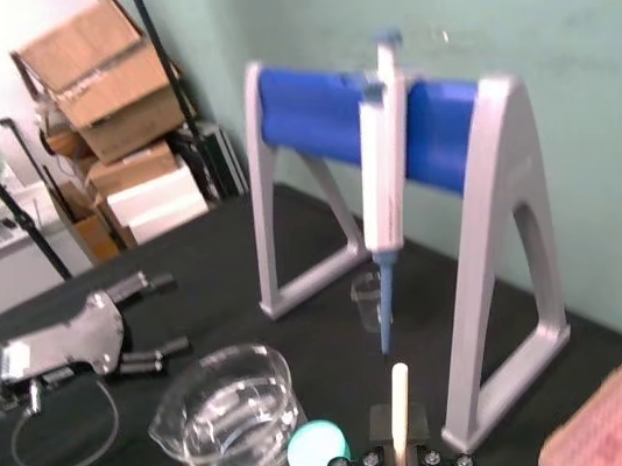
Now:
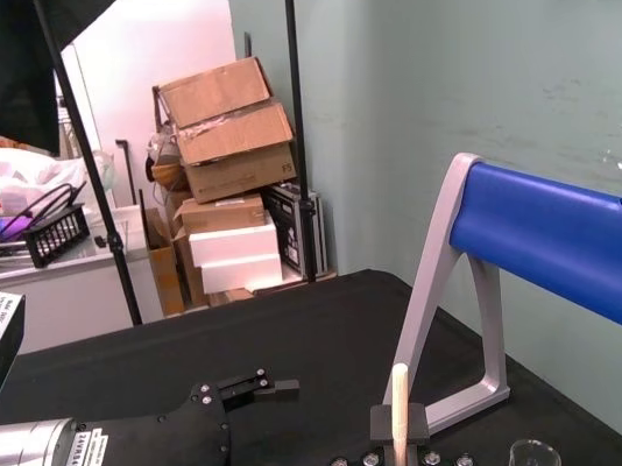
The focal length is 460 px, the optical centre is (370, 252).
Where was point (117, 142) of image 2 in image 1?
[0, 122]
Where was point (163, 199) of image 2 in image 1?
[72, 170]
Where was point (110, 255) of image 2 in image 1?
[25, 234]
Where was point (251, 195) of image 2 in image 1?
[156, 144]
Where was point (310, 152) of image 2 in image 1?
[202, 85]
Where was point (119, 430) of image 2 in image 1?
[35, 339]
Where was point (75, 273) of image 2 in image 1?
out of view
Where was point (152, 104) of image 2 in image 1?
[17, 73]
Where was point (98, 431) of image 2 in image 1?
[19, 344]
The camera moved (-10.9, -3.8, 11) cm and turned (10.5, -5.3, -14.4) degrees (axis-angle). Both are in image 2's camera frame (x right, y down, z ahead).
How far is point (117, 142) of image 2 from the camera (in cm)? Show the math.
Same point in image 1: (0, 122)
Lens distortion: small
Corrected for the turn = (0, 122) rotated by (-10.5, 5.3, 14.4) degrees = (109, 141)
Shift in x = 109 - 117 = -8 px, too small to triangulate
Estimated depth ≈ 224.4 cm
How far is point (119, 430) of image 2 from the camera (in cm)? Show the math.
Same point in image 1: (35, 339)
Lens distortion: small
Corrected for the turn = (35, 339) rotated by (-10.5, 5.3, 14.4) degrees = (65, 340)
Shift in y = 340 - 430 = -90 px
Pixels from centre = 340 - 252 = 88 px
Depth = (focal length * move down - pixels from centre * move ahead) / shift = (460 * (-3.8) - 88 * 11) / (-90) = (-1748 - 968) / (-90) = -2716 / (-90) = 30.2 cm
